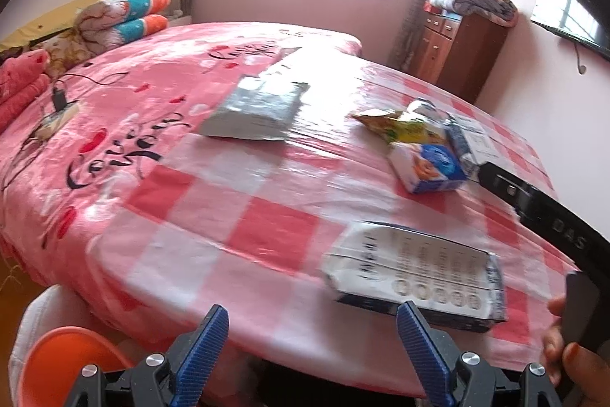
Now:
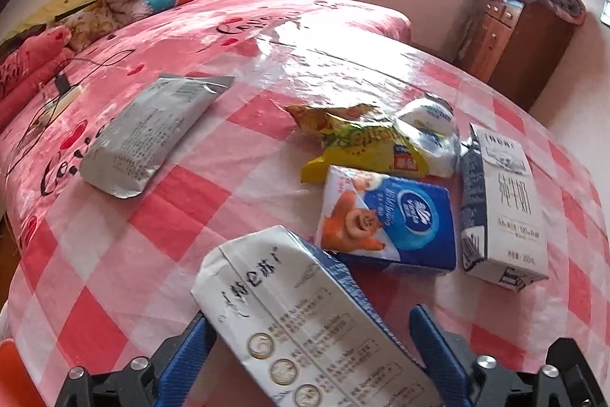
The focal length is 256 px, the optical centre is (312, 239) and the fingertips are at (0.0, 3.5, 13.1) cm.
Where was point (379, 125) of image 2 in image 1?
[417, 120]
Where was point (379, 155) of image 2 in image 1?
[423, 136]
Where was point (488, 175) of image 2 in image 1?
[465, 133]
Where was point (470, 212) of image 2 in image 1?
[461, 149]
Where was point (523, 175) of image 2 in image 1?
[483, 133]
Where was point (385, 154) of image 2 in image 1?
[425, 136]
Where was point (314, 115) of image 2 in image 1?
[375, 119]
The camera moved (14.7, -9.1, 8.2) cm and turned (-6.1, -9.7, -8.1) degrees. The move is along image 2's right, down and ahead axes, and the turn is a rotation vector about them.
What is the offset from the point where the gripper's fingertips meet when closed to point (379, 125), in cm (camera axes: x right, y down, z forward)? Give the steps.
Match in image 1: (417, 120)
Lens distortion: too large to triangulate
Depth ≈ 14.4 cm
Right of the camera ≈ 4.2 cm
Down from the camera ≈ -7.1 cm
Offset = (right, down, depth) - fingertips = (4.2, -7.1, 14.4) - (0.0, 3.5, 13.1) = (4.2, -10.6, 1.3) cm
Would the fingertips close on that exact spot? no
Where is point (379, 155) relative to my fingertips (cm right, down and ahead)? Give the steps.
Match in image 1: (423, 136)
Lens distortion: too large to triangulate
Depth ≈ 14.3 cm
Right of the camera ≈ 4.0 cm
Down from the camera ≈ -5.0 cm
Offset = (right, down, depth) - fingertips = (4.0, -5.0, 14.3) - (0.0, 3.5, 13.1) = (4.0, -8.5, 1.2) cm
Would the fingertips close on that exact spot? no
